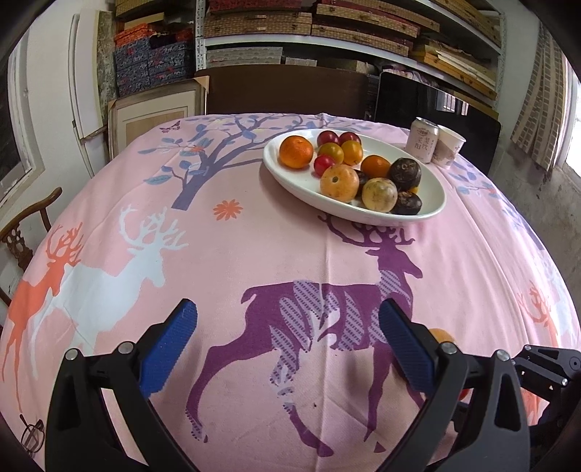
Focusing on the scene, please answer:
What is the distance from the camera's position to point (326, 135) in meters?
0.328

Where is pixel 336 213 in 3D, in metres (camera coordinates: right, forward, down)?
(0.047, 0.212, -0.025)

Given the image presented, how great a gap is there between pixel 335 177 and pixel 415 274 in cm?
12.8

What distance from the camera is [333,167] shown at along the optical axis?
229 mm

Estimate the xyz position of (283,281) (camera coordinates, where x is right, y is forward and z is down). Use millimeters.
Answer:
(-3, 179, 34)

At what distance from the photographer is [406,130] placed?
0.558m

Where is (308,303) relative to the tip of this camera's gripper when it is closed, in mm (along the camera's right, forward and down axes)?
(17, 36, 14)

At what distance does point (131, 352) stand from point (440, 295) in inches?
9.17

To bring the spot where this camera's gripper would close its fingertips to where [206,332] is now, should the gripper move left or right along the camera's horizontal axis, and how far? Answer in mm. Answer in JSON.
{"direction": "left", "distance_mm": 57}

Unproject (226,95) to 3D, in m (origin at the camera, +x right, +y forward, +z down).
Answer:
(-0.313, 0.940, -0.736)

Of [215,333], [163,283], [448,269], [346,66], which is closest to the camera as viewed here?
[215,333]

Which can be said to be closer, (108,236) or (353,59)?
(108,236)

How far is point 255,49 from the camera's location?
0.830m

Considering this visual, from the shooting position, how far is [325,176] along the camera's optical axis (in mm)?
231

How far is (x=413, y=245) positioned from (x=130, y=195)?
1.164 ft

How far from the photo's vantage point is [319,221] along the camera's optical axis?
23.4 cm

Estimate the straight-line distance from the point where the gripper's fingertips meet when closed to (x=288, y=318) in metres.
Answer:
0.035

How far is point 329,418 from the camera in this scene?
0.105 metres

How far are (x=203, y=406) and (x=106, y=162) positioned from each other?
1.540 metres

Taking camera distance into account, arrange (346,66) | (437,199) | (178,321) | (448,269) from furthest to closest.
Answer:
1. (346,66)
2. (437,199)
3. (448,269)
4. (178,321)

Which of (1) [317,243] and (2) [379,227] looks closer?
(1) [317,243]

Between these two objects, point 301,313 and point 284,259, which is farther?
point 284,259

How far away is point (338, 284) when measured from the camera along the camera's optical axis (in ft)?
0.588

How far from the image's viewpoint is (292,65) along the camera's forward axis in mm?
866

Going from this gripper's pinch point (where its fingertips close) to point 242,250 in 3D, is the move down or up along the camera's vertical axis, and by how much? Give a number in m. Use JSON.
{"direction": "up", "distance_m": 0.025}

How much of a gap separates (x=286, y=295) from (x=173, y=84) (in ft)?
4.072

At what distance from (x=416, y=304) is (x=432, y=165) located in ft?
1.244
